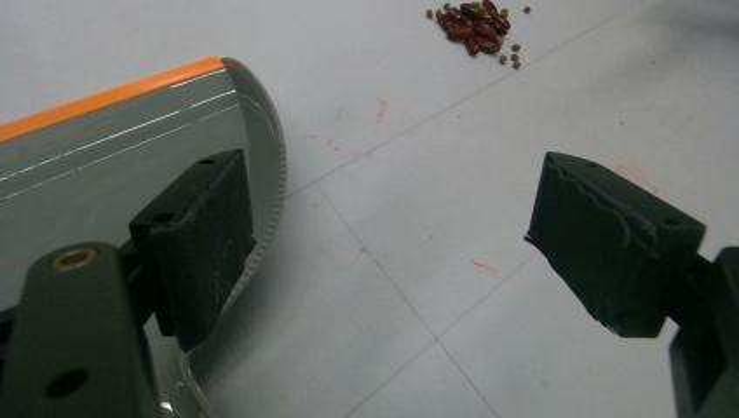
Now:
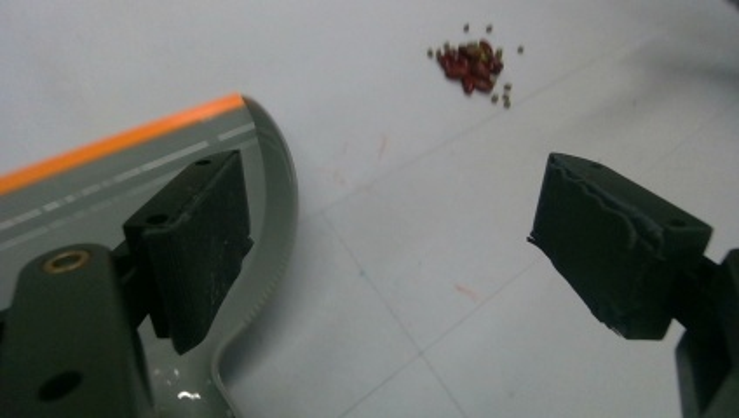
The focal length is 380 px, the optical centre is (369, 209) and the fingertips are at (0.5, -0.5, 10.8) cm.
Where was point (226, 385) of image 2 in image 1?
[202, 384]
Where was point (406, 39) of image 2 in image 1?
out of view
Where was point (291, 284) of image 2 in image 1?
[282, 264]
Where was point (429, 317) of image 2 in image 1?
[444, 298]
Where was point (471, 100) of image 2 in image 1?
[477, 61]
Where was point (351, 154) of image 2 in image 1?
[346, 119]
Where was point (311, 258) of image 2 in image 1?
[303, 234]
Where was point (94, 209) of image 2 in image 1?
[53, 179]
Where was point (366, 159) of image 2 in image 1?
[364, 124]
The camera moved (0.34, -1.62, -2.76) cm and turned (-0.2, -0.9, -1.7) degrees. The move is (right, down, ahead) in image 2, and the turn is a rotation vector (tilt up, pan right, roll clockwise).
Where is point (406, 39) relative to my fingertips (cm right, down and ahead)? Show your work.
Match in image 1: out of view, so can't triangulate
Estimated depth ~ 29.0 cm
Right of the camera = (x - centre x) * depth / focal length = (406 - 369) * 29.0 / 380 = 2.8 cm
Down from the camera = (y - centre y) * depth / focal length = (39 - 209) * 29.0 / 380 = -13.0 cm
Offset = (right, down, depth) - fingertips = (2.8, -13.0, 29.0) - (0.5, -0.5, 10.8) = (2.3, -12.5, 18.2) cm
If I closed now, would that point be between the fingertips? no
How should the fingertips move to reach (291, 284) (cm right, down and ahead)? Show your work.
Match in image 1: (282, 264)
Lens distortion: small
With the camera's turn undone = (282, 264) rotated by (0.2, 0.9, 1.7) degrees = (287, 260)
Disparity in y = 260 - 284 = -24 px
Pixels from centre = 260 - 209 = 51 px
Depth = (focal length * move down - pixels from centre * move ahead) / disparity = (380 * (-1.62) - 51 * (-2.76)) / (-24) = (-615.6 - (-140.76)) / (-24) = -474.84 / (-24) = 19.8 cm
Right of the camera = (x - centre x) * depth / focal length = (291 - 369) * 19.8 / 380 = -4.1 cm
Down from the camera = (y - centre y) * depth / focal length = (284 - 209) * 19.8 / 380 = 3.9 cm
Offset = (right, down, depth) - fingertips = (-4.1, 3.9, 19.8) - (0.5, -0.5, 10.8) = (-4.6, 4.4, 9.0) cm
If I closed now, would that point be between the fingertips? no
